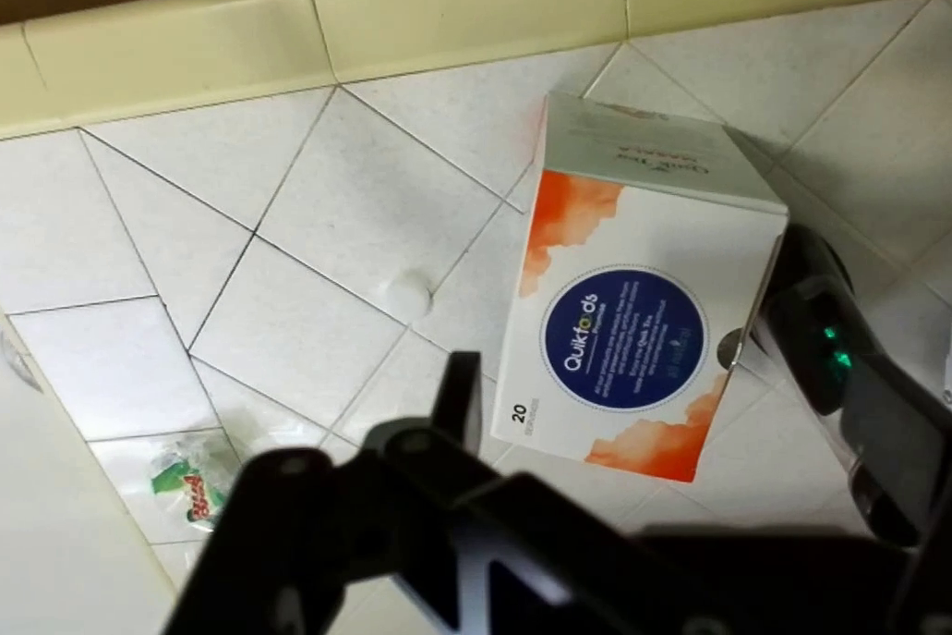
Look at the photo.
Operator: If you read the photo like a line of Hebrew text, does the rectangular white-and-orange cardboard box at (656, 229) come after or before the middle?
Robot: Before.
Operator: If the blue circle swapped spots with whatever lies at the centre of the frame, would the centre item head left or right?
Robot: Right.
Operator: For someone standing in front of the camera and facing it, is the blue circle to their left or right?
Robot: Left.
